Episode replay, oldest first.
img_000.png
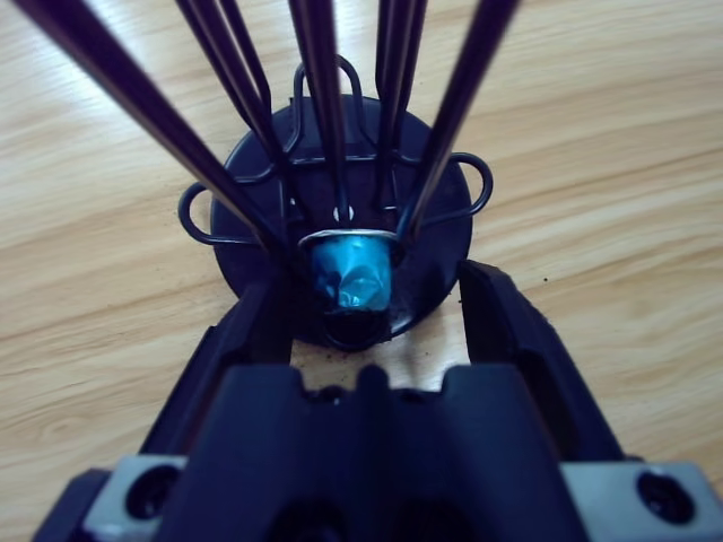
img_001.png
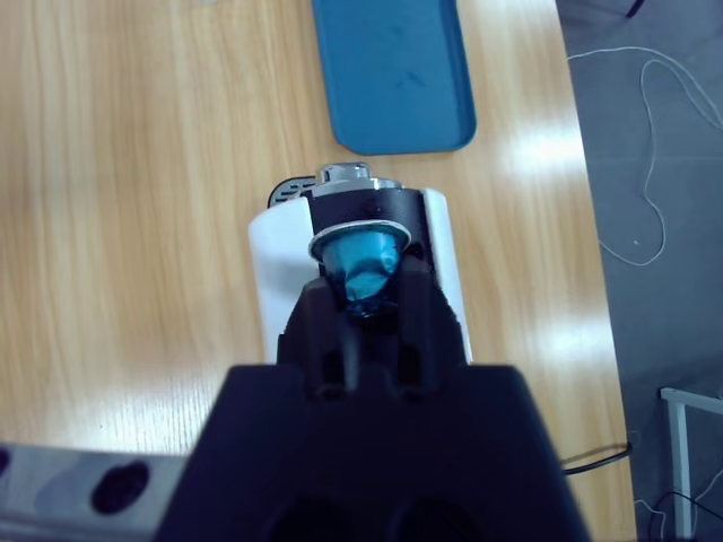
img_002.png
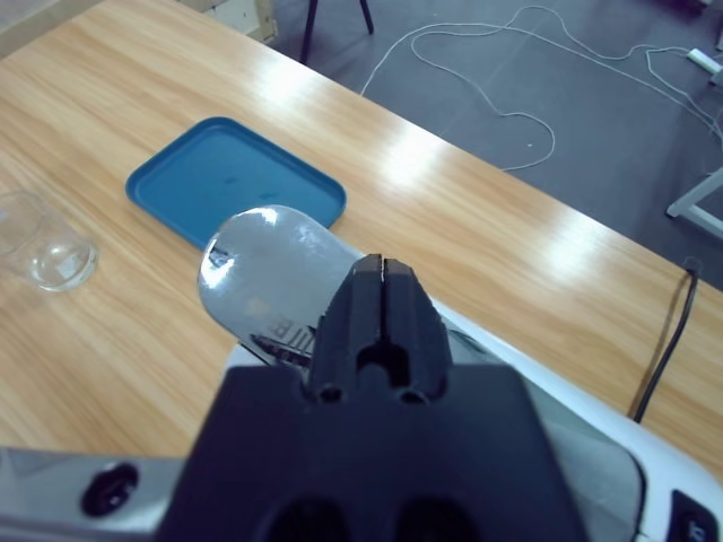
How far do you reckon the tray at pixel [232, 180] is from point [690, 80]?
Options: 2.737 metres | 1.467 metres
2.737 metres
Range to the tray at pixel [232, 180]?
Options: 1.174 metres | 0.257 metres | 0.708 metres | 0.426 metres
0.426 metres
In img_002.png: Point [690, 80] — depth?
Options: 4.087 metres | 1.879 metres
1.879 metres
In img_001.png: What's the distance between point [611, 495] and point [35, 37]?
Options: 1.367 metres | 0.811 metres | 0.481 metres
0.811 metres
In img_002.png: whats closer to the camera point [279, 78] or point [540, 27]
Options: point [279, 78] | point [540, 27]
point [279, 78]
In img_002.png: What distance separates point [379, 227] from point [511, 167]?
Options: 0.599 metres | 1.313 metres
1.313 metres
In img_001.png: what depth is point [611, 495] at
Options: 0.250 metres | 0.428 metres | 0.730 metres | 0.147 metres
0.428 metres
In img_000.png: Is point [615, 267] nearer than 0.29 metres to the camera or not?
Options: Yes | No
Yes
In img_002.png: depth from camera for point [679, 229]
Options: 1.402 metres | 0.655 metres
1.402 metres
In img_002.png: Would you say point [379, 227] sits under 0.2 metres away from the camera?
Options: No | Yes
No
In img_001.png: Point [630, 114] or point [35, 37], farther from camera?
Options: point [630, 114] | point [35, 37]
point [630, 114]
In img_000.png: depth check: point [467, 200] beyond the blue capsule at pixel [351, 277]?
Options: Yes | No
Yes
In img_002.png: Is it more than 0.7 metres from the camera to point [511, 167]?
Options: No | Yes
Yes
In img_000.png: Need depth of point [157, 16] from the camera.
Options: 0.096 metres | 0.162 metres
0.162 metres
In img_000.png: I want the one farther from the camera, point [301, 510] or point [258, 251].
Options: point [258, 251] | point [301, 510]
point [258, 251]
